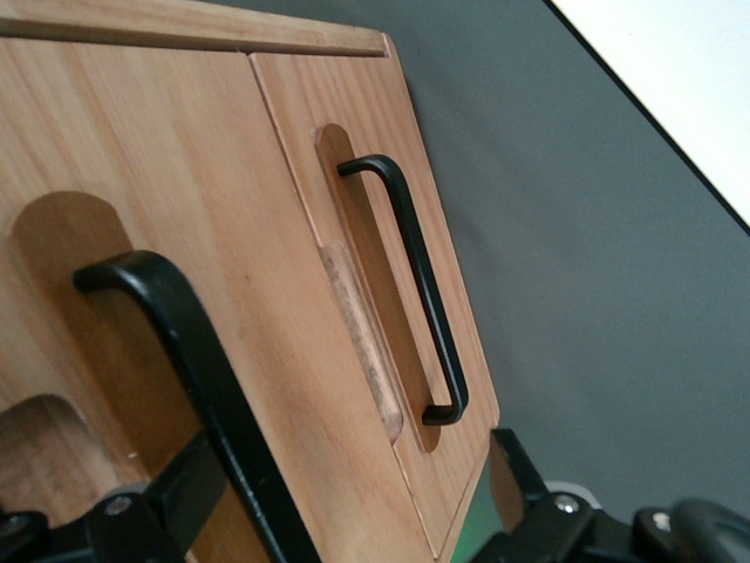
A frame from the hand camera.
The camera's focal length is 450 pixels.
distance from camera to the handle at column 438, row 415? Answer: 284 mm
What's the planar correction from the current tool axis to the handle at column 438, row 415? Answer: right by 46 mm and down by 47 mm
